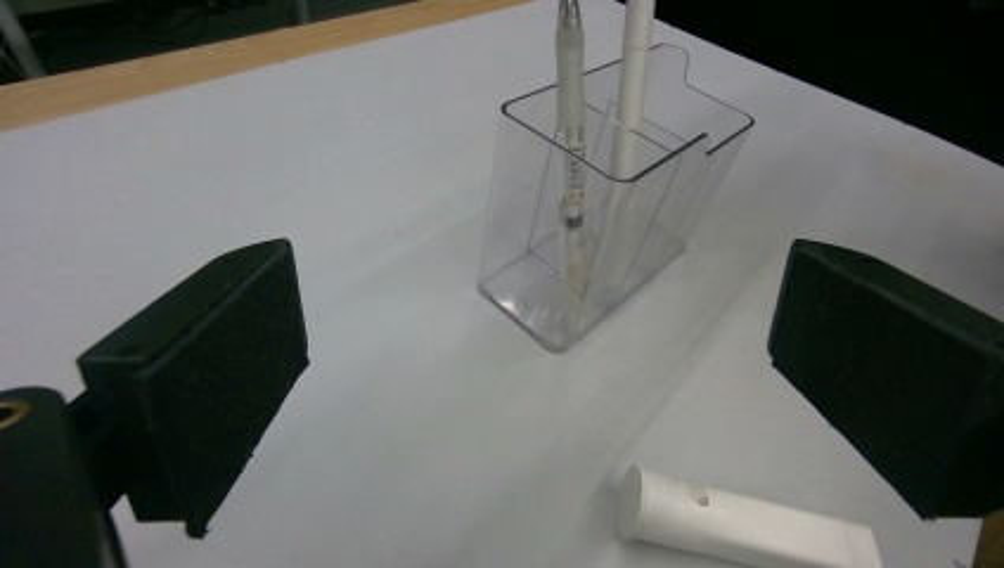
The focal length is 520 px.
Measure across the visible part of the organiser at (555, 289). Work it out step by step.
Real size ~ 15.5 cm
Opposite edges: (480, 290), (687, 82)
Size in pixels = sqrt((687 - 480)**2 + (290 - 82)**2) = 293 px
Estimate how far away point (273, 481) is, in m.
0.192
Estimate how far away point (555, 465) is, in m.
0.210
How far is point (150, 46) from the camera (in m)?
1.723
